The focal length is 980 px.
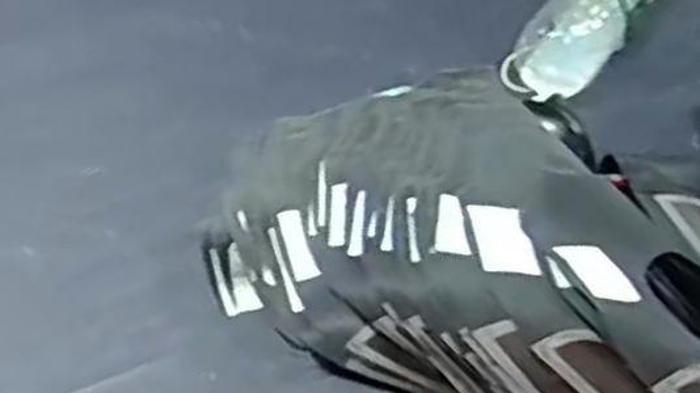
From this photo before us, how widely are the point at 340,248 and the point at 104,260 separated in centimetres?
18.3

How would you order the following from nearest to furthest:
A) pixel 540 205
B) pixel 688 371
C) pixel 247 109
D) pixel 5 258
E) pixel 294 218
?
1. pixel 688 371
2. pixel 540 205
3. pixel 294 218
4. pixel 5 258
5. pixel 247 109

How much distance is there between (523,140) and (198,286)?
224mm

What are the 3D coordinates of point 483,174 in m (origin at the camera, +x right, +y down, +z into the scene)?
(0.076, -0.012, 0.557)

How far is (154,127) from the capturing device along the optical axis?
75.6cm

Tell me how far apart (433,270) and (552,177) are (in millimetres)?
105

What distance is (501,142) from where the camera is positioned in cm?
57.1

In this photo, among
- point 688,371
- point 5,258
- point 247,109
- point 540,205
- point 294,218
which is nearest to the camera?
point 688,371

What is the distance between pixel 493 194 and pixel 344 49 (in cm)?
28.6

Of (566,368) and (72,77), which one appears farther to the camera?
(72,77)

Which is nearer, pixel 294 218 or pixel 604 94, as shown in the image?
pixel 294 218

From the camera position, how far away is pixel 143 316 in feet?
2.04

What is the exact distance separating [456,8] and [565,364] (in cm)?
44.8

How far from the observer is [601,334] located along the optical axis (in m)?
0.47

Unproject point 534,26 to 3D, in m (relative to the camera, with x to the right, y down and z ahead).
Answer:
(0.138, -0.127, 0.726)

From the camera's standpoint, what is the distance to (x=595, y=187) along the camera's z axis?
0.57 metres

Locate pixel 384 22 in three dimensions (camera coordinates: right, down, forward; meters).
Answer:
(0.029, -0.144, 0.813)

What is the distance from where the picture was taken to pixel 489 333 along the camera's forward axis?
1.582 feet

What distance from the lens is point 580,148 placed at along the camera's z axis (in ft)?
2.02

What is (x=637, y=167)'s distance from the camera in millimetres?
641

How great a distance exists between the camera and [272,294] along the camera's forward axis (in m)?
0.59

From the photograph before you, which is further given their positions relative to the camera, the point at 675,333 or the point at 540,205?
the point at 540,205
